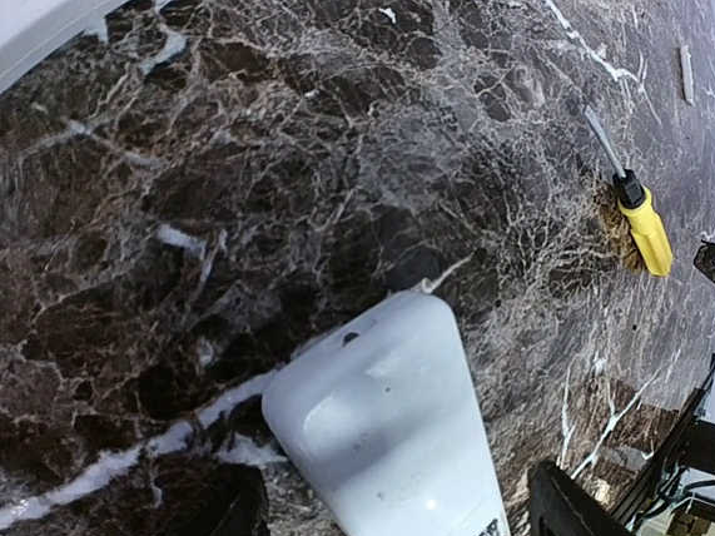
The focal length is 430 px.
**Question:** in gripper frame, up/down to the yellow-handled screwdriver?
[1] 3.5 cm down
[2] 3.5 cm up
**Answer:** 2

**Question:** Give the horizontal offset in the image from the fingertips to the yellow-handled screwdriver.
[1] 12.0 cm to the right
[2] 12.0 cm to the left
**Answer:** 1

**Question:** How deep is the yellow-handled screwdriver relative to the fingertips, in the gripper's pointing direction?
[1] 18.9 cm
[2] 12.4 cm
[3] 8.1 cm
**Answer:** 2

